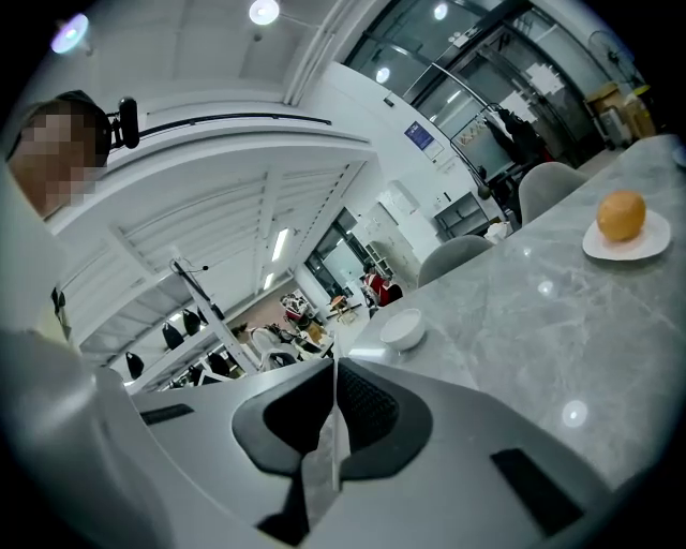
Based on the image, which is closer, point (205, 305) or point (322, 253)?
point (205, 305)

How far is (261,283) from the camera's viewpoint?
14.038 feet

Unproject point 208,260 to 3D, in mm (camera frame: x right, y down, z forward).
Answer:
(-2304, -343, 2413)

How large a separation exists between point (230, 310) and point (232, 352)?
4.171 meters

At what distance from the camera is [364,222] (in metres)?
3.093

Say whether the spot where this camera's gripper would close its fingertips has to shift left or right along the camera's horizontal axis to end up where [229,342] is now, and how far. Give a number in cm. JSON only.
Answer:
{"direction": "left", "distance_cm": 55.6}

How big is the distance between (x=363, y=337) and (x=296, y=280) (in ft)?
14.363

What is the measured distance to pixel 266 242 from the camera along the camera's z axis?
10.613 ft

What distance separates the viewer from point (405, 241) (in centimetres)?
275.2

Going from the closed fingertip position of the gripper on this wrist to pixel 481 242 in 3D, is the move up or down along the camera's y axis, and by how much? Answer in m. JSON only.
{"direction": "up", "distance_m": 0.161}

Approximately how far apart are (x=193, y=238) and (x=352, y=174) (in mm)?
3108

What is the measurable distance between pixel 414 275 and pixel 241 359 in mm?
3025

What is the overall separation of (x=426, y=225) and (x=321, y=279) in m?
3.064

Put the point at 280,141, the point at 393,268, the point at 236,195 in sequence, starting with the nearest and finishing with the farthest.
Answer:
the point at 280,141
the point at 236,195
the point at 393,268

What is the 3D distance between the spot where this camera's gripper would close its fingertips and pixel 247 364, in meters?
0.859

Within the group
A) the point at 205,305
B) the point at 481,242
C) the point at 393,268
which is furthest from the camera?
the point at 393,268

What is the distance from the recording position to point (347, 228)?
4.212m

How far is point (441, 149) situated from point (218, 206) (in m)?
3.395

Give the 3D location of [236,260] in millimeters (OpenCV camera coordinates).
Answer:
(-2179, -412, 3118)

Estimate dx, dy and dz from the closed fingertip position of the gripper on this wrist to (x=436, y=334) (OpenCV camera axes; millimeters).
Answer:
(199, 54, 172)

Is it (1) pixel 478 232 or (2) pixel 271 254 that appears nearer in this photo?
(1) pixel 478 232

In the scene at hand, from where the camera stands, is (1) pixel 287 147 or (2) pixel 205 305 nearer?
(2) pixel 205 305

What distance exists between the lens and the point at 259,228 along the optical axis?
108.65 inches

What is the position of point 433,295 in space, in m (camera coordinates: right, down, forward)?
(0.266, 0.045, 0.412)

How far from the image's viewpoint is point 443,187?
218.6cm

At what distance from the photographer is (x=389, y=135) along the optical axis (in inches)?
88.56

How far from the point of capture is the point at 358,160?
249.4cm
